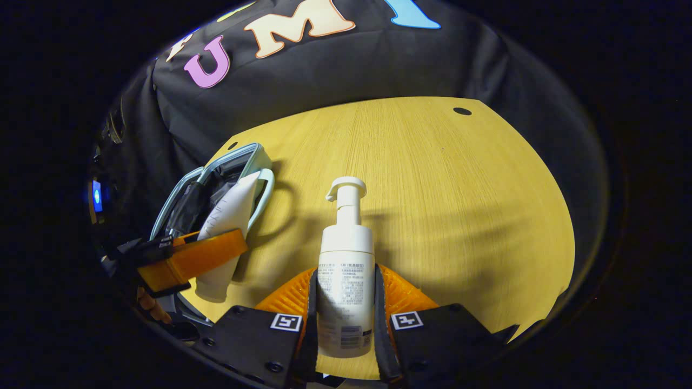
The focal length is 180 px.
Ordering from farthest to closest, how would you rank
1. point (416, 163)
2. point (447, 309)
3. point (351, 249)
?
point (416, 163)
point (351, 249)
point (447, 309)

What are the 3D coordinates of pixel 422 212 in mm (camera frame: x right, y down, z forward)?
(114, 21, 241)

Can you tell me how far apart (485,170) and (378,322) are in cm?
33.5

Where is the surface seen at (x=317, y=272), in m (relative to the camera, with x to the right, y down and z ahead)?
(-0.023, 0.066, 0.126)

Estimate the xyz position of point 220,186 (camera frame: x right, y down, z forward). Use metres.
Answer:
(-0.367, -0.044, 0.407)

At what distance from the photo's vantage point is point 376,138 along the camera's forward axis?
37.8cm

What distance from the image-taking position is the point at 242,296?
0.715 ft

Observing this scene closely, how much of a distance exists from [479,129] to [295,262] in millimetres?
540

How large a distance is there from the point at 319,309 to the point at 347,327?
2.5cm

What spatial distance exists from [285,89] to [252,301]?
74.1 cm

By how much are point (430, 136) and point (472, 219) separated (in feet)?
0.78

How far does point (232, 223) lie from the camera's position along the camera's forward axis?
0.15 metres

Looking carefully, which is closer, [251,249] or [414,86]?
[251,249]

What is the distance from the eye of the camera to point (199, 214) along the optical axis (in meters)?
0.33

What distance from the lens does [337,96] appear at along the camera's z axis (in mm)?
543

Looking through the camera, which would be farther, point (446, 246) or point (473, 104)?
point (473, 104)

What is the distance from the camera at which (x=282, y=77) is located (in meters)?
0.45

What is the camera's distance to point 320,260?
0.422 ft

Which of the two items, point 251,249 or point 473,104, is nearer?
point 251,249

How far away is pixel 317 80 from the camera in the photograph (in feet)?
1.57

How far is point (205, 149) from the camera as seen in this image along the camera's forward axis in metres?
0.79

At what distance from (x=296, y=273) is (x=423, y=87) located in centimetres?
71.8

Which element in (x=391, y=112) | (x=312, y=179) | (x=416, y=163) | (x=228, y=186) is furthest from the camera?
(x=391, y=112)
